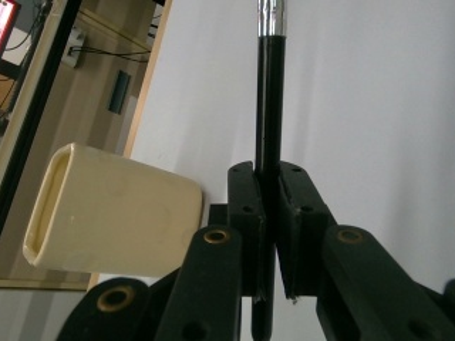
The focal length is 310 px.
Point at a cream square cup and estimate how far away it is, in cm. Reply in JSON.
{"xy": [115, 213], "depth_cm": 20.5}
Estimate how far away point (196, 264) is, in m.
0.06
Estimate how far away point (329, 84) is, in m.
0.19
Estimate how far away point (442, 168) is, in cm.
13.2
